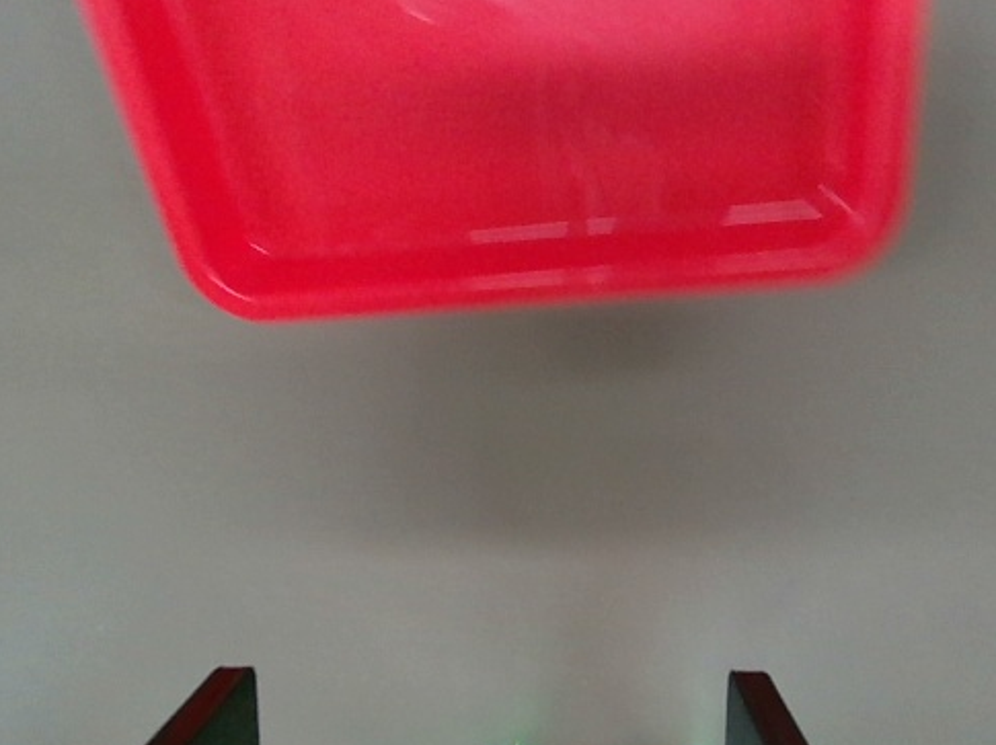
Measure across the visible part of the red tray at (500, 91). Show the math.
Physical span ≈ 33.6 cm
Edges: (118, 103), (916, 103)
Span in pixels = 916 - 118 = 798 px
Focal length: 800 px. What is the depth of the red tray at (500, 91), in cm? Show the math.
Depth = focal length · physical span / span in pixels = 800 · 33.6 / 798 = 33.7 cm
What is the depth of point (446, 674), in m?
0.557
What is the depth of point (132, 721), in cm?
62.4
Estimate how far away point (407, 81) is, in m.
0.356
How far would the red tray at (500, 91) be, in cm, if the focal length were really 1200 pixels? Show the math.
Depth = focal length · physical span / span in pixels = 1200 · 33.6 / 798 = 50.5 cm
